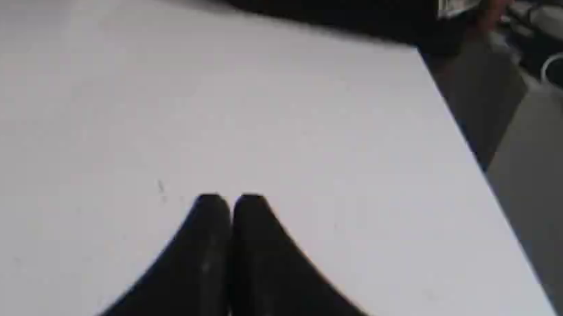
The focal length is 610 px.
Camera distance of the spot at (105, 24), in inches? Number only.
21.8
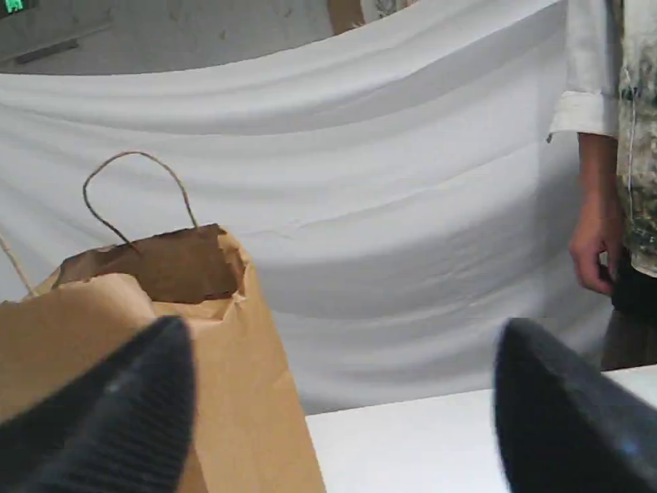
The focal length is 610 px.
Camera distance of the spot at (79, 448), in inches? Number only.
2.8
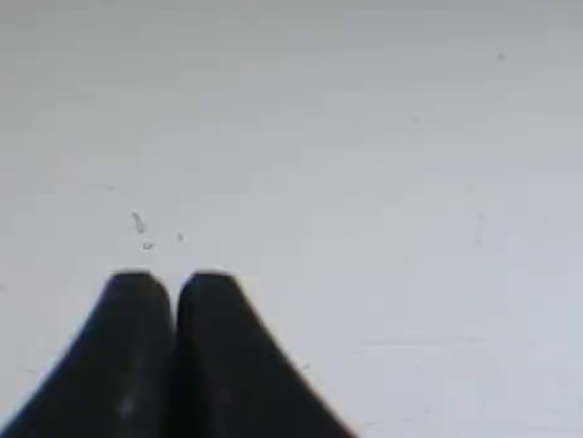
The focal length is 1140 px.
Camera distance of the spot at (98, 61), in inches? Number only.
19.2
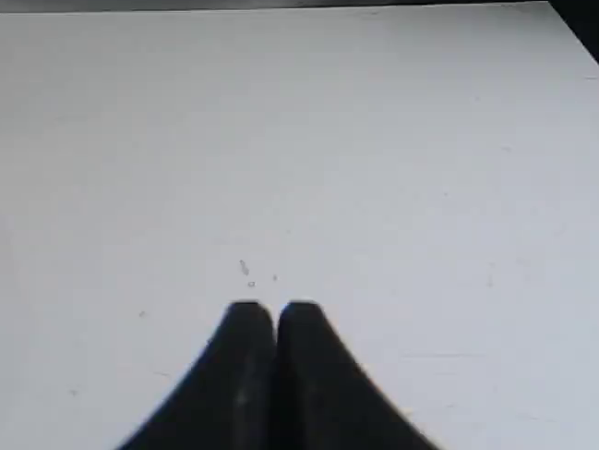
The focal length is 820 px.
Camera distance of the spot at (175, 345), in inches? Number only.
14.1
